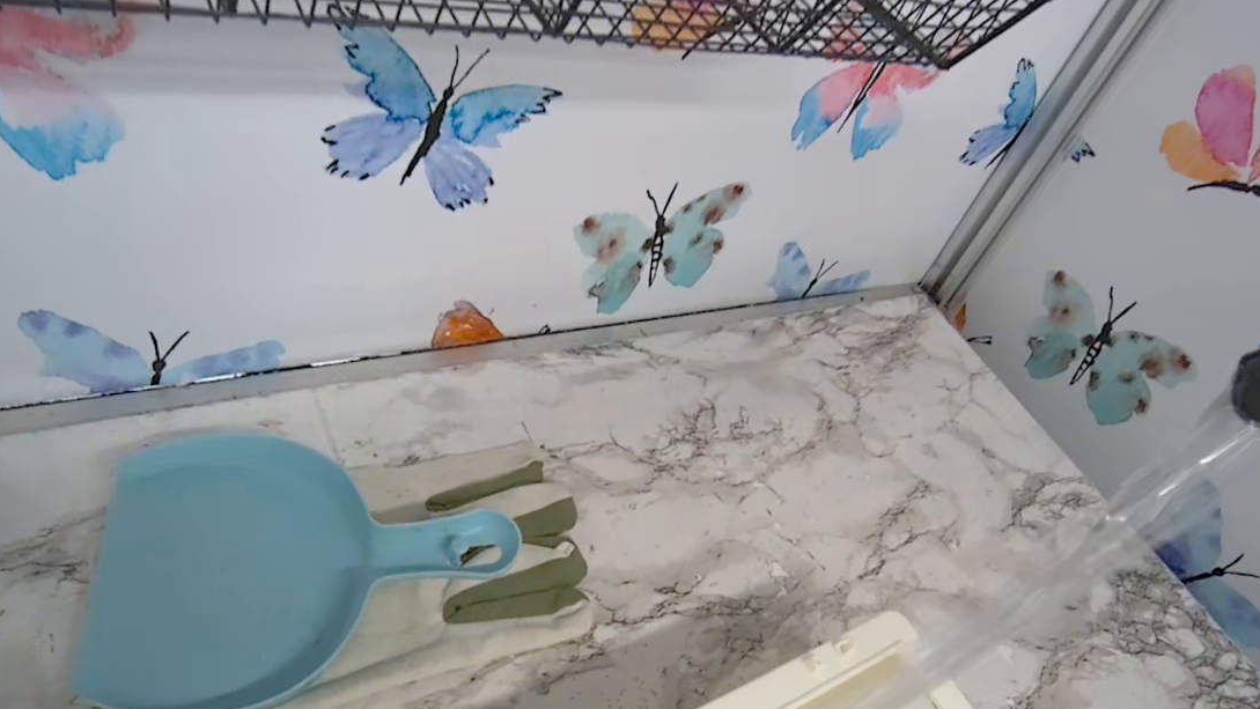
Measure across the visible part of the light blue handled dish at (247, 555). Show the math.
True size ≈ 12.5 cm
Edge pixels: (276, 702), (329, 459)
Apparent size = √((329 − 276)² + (702 − 459)²) = 249 px
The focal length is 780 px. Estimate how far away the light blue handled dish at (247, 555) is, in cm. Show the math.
Distance from the camera = focal length × true size ÷ apparent size = 780 × 12.5 ÷ 249 = 39.2 cm
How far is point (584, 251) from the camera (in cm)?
57.1
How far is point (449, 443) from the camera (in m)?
0.510
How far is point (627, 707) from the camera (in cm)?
43.6
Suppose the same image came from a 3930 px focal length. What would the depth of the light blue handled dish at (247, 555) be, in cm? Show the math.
Distance from the camera = focal length × true size ÷ apparent size = 3930 × 12.5 ÷ 249 = 197.3 cm
